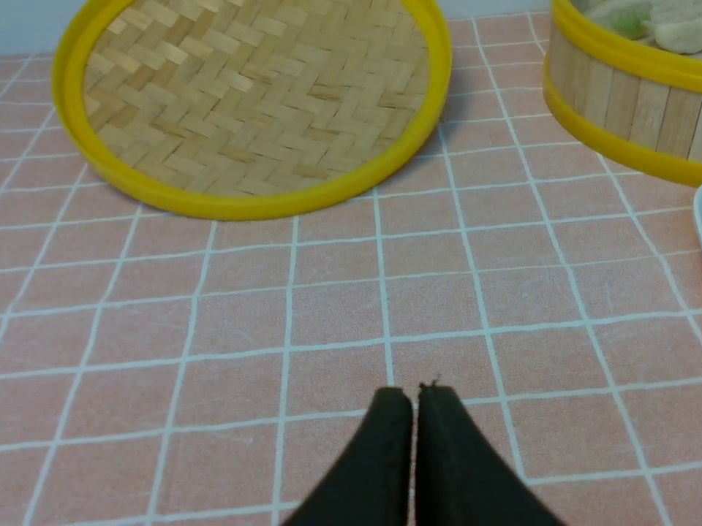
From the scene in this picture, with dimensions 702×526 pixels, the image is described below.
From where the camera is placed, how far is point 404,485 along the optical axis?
8.8 centimetres

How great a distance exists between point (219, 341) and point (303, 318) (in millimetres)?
41

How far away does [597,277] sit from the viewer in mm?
328

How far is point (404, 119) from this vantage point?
429mm

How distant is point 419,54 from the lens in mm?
453

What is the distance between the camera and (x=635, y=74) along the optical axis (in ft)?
1.19

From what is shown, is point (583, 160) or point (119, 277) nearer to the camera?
point (119, 277)

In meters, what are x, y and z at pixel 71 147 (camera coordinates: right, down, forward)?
(-0.191, -0.080, 0.473)

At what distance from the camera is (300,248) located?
368 millimetres

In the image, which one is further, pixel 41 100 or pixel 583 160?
pixel 41 100

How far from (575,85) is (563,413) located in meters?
0.23

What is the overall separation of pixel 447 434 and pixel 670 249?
0.29m

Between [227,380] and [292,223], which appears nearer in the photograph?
[227,380]

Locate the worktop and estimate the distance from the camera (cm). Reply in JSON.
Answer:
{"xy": [339, 306], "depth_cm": 33.1}

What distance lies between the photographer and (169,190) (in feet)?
1.30

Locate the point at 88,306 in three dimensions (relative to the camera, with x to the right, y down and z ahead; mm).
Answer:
(-133, 22, 349)

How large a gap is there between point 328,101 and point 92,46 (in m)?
0.17

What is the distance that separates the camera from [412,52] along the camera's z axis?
457 millimetres
